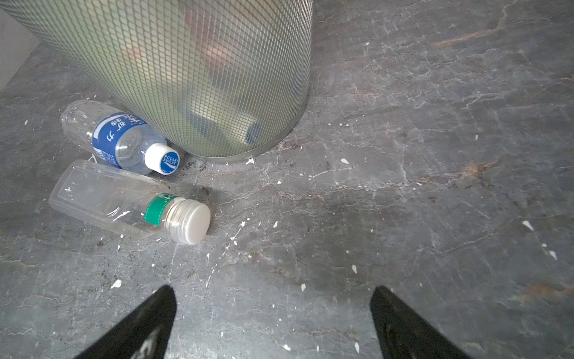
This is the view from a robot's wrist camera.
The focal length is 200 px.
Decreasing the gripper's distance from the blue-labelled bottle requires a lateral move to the left.
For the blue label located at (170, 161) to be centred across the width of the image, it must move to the right.
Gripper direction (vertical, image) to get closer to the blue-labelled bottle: up.
